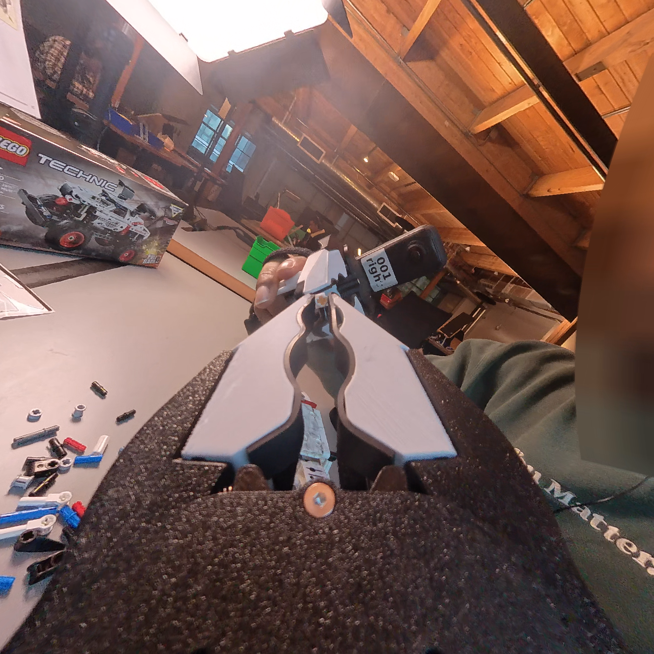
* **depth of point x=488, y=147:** 370.8 centimeters
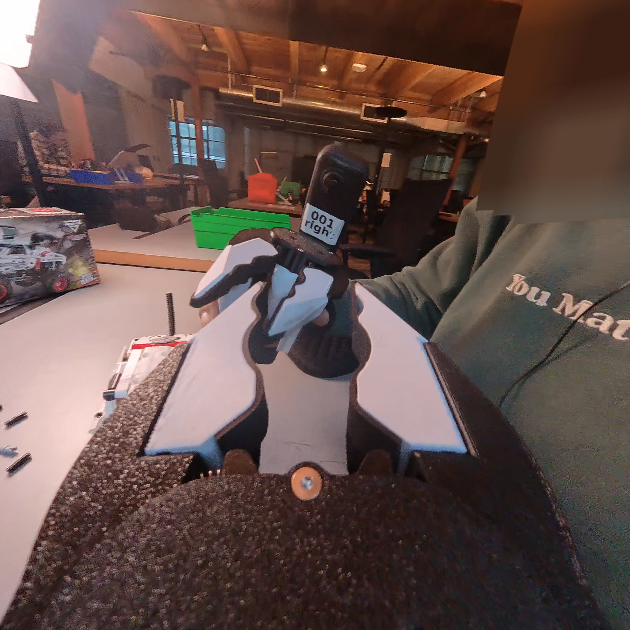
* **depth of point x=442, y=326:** 29.8 centimeters
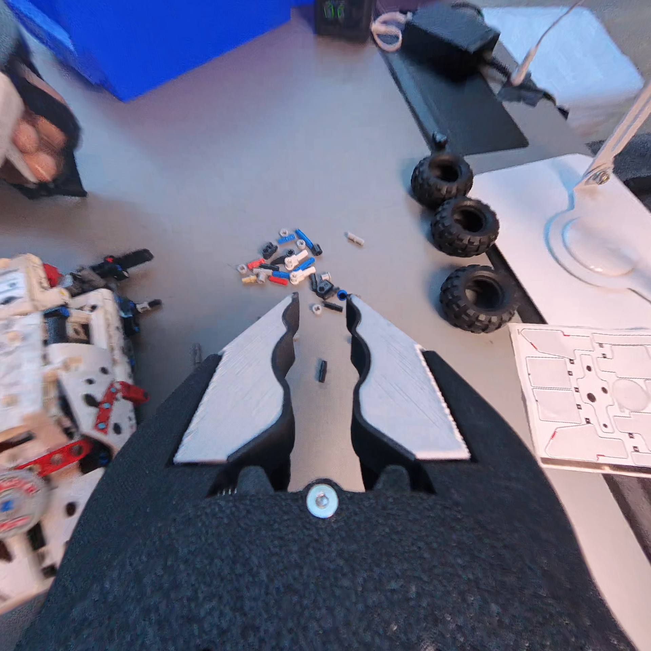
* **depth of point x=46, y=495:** 10.7 centimeters
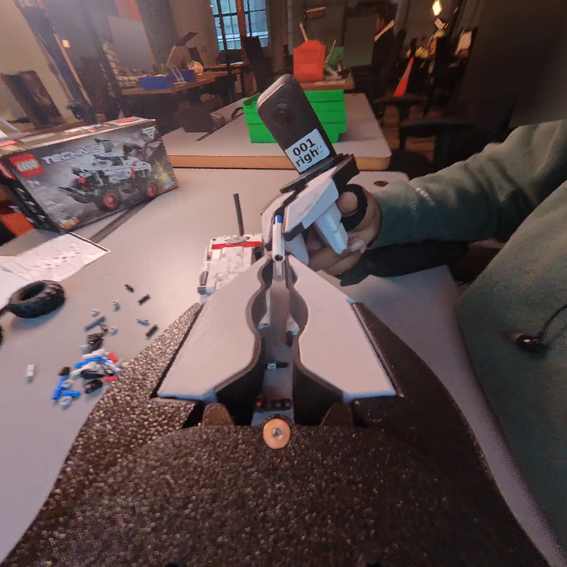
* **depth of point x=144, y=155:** 51.0 centimeters
